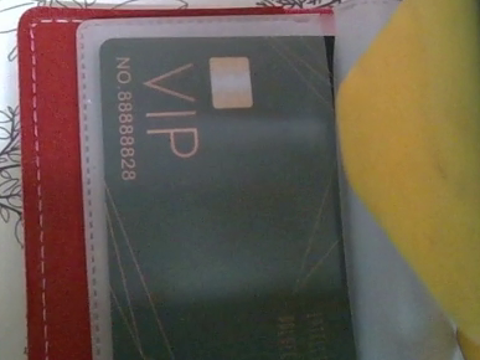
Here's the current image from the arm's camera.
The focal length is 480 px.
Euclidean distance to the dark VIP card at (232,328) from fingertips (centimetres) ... 0.4
